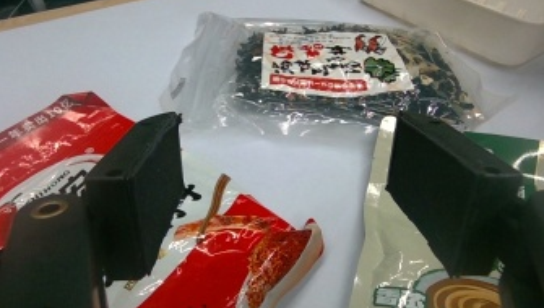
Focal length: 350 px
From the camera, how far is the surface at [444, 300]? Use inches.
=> 6.7 inches
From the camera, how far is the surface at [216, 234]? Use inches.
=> 7.3 inches
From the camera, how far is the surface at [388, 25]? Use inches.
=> 16.4 inches
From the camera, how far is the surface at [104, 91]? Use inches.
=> 11.4 inches
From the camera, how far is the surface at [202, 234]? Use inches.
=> 7.3 inches
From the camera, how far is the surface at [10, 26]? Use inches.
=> 14.9 inches
